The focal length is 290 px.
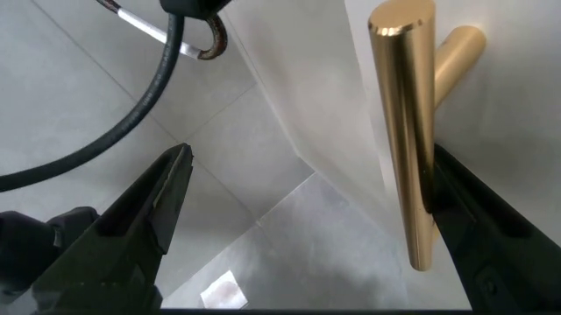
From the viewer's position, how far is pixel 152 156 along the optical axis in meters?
0.693

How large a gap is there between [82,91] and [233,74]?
1.014 feet

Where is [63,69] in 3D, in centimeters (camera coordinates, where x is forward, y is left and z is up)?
(53.2, 40.6, 16.5)

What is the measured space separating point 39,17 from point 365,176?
66.0cm

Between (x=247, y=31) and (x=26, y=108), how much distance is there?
44.3 centimetres

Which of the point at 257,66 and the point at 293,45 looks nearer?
the point at 293,45

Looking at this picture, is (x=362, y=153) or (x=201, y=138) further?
(x=201, y=138)

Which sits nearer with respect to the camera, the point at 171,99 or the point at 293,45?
the point at 293,45

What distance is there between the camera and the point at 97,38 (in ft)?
1.731

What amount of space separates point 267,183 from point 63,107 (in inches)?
22.04

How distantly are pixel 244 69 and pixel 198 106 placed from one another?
141 millimetres

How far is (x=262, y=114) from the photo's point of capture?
0.768 m

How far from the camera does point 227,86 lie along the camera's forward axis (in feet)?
2.247

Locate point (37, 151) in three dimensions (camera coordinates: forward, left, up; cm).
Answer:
(57.6, 49.2, 1.1)

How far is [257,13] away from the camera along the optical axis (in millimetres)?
466

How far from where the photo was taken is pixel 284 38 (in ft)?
1.480

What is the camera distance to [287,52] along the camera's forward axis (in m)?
0.480

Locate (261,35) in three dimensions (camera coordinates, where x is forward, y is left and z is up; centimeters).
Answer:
(51.4, 3.2, 22.0)

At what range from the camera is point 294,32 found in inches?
16.22

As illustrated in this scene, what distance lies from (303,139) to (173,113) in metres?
0.336

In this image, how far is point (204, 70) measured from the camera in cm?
64.2
